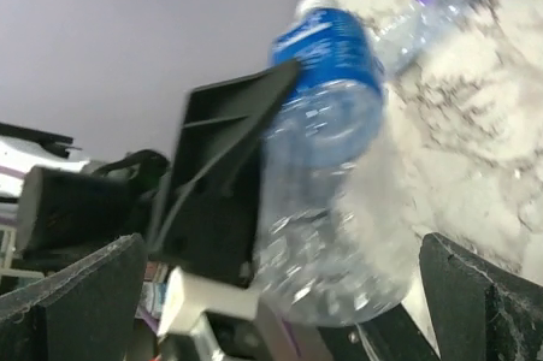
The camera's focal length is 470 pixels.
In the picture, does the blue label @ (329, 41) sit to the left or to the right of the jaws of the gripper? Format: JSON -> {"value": "right"}
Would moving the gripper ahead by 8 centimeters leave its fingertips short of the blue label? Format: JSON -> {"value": true}
